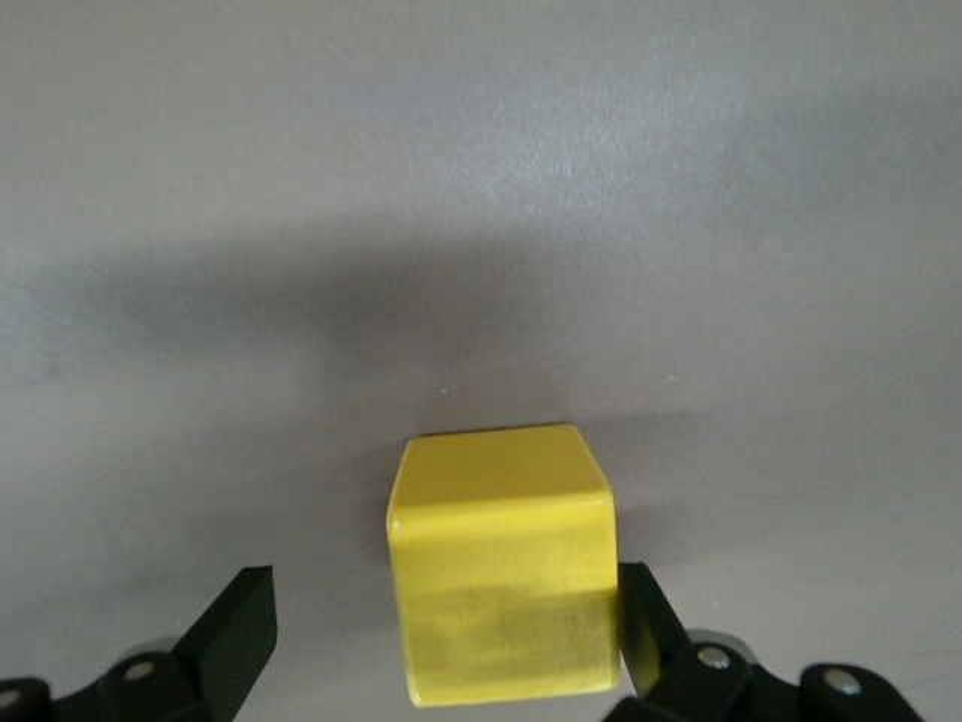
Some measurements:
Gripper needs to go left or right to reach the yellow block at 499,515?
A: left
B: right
B: right
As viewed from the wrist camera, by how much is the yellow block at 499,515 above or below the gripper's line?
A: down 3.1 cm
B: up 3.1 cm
B: up 3.1 cm
